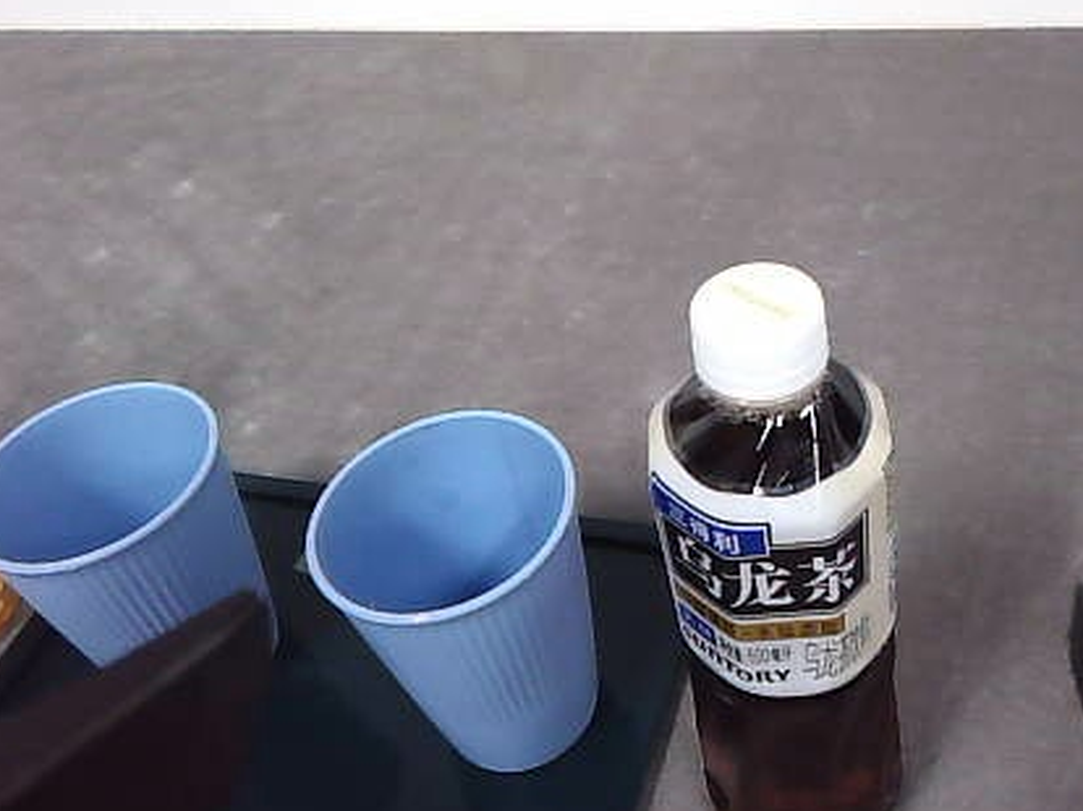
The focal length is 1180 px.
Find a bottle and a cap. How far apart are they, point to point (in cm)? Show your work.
Bottle: at (773, 438), depth ≈ 27.0 cm
Cap: at (757, 317), depth ≈ 26.3 cm
Difference across the image ≈ 2.8 cm
Depth difference = 27.0 - 26.3 = 0.7 cm
Distance = √(difference across the image² + depth difference²) = √(2.8² + 0.7²) = 2.9 cm
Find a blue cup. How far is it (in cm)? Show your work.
Position in the image: (443, 540)
Edges: (377, 442), (595, 702)
Size in pixels = √((595 - 377)² + (702 - 442)²) = 339 px
Real size ≈ 11.8 cm
Distance = focal length · real size / size in pixels = 1180 · 11.8 / 339 = 41.1 cm
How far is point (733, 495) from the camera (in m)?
0.269
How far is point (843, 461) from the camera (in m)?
0.271
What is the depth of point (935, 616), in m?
0.439
